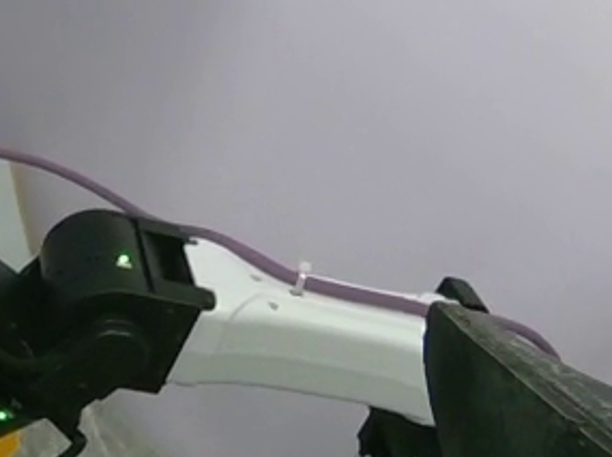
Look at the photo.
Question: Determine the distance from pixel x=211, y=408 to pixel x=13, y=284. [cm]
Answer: 61

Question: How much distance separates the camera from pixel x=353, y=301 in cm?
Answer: 46

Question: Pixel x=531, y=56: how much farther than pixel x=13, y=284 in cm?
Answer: 46

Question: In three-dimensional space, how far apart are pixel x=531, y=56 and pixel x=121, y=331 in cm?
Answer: 61

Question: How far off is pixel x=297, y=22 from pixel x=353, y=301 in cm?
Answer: 49

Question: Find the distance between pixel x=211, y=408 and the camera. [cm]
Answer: 97

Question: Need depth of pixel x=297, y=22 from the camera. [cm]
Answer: 88

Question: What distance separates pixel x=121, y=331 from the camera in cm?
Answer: 36

